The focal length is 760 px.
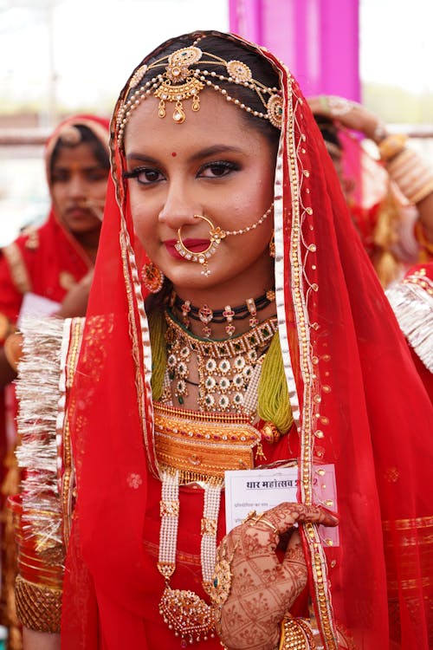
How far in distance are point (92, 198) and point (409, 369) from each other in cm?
191

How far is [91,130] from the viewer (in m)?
3.03

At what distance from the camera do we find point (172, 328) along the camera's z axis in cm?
153

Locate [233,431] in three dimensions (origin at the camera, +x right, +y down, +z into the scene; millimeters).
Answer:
(31, 194, 1378)

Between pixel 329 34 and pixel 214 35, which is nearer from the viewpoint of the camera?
pixel 214 35

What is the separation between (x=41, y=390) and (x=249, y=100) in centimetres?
69

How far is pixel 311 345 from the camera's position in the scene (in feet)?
4.26

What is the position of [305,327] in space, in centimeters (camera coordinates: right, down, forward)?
(15, 0, 130)

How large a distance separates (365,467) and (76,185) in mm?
2090

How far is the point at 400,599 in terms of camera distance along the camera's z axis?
1273mm

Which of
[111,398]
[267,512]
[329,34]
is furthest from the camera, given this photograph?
[329,34]

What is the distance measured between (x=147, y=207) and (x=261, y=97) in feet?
0.92

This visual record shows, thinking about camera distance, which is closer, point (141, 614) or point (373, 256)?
point (141, 614)

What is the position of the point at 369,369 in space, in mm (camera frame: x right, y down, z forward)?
(268, 78, 1323)

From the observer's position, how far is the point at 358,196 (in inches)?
114

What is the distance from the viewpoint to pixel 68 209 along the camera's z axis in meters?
3.02

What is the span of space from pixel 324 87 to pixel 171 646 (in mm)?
2123

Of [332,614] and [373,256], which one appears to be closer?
[332,614]

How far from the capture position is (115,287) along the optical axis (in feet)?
4.82

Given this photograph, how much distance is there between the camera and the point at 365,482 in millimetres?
1240

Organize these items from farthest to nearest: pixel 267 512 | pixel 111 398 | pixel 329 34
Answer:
pixel 329 34
pixel 111 398
pixel 267 512

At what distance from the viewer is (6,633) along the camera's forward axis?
10.2ft

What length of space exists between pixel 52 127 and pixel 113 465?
316 centimetres
